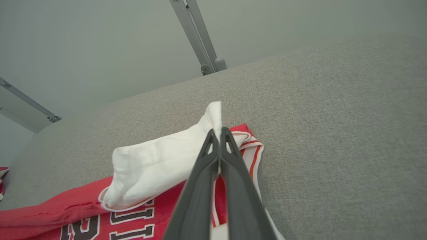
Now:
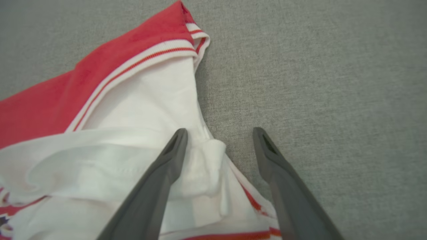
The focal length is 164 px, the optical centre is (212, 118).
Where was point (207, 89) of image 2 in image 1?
[263, 181]
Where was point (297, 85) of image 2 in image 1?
[329, 181]
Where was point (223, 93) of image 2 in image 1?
[274, 185]
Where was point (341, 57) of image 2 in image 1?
[362, 160]
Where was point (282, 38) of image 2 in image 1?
[314, 145]
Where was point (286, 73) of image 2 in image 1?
[320, 171]
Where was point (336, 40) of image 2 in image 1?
[356, 147]
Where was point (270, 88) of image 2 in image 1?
[309, 183]
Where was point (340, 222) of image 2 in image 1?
out of view
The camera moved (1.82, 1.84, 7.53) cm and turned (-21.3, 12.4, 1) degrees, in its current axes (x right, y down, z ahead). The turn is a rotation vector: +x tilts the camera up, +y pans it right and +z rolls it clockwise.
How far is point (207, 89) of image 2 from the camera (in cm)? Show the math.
Same point in image 1: (263, 181)
Lens distortion: small
Without the rotation = (263, 181) rotated by (21.3, -12.4, -1) degrees = (224, 115)
Parallax in y = 115 - 89 = 26 px
Pixels from centre = 115 - 118 = -3 px
Depth = (focal length * move down - pixels from centre * move ahead) / parallax = (164 * 1.84 - (-3) * 7.53) / 26 = (301.76 - (-22.59)) / 26 = 324.35 / 26 = 12.5 cm
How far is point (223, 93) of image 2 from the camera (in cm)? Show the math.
Same point in image 1: (274, 185)
Lens distortion: small
Without the rotation = (274, 185) rotated by (21.3, -12.4, -1) degrees = (233, 118)
Parallax in y = 118 - 93 = 25 px
Pixels from centre = 118 - 118 = 0 px
Depth = (focal length * move down - pixels from centre * move ahead) / parallax = (164 * 1.84 - 0 * 7.53) / 25 = (301.76 - 0) / 25 = 301.76 / 25 = 12.1 cm
